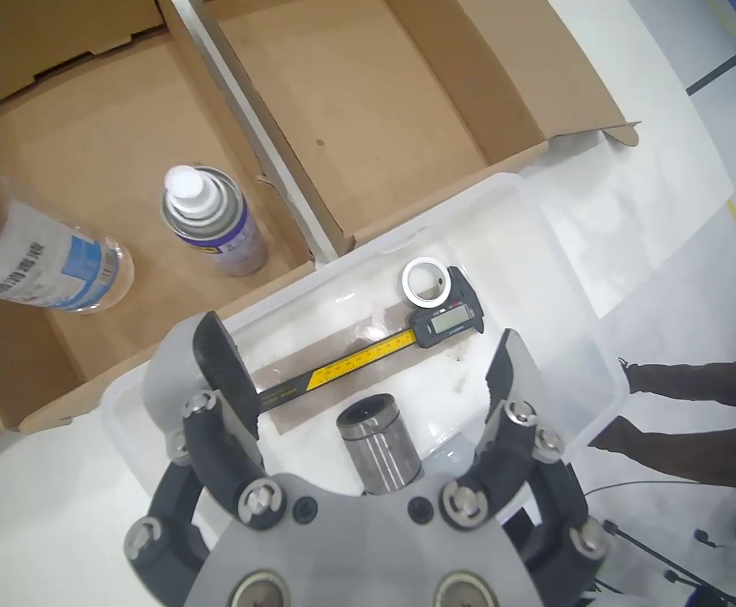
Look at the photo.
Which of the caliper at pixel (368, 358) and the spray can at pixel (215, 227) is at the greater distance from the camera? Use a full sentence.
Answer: Out of the caliper at pixel (368, 358) and the spray can at pixel (215, 227), the one further from the camera is the caliper.
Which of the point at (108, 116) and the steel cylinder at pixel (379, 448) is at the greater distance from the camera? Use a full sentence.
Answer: Out of the point at (108, 116) and the steel cylinder at pixel (379, 448), the one further from the camera is the point at (108, 116).
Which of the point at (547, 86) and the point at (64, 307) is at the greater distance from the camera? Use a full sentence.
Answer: Out of the point at (547, 86) and the point at (64, 307), the one further from the camera is the point at (547, 86).
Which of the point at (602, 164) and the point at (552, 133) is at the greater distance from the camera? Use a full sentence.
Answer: Out of the point at (602, 164) and the point at (552, 133), the one further from the camera is the point at (602, 164).
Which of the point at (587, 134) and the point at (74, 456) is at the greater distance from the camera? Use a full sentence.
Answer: Out of the point at (587, 134) and the point at (74, 456), the one further from the camera is the point at (587, 134).
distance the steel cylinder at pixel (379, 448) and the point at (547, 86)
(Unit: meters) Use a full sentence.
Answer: As the crow flies, the steel cylinder at pixel (379, 448) to the point at (547, 86) is 0.376 m.
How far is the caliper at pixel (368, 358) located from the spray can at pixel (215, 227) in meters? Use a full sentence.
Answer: Measured in 3D, the distance from the caliper at pixel (368, 358) to the spray can at pixel (215, 227) is 0.157 m.
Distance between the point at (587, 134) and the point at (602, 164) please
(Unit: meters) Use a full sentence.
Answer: From the point at (587, 134) to the point at (602, 164) it is 0.045 m.
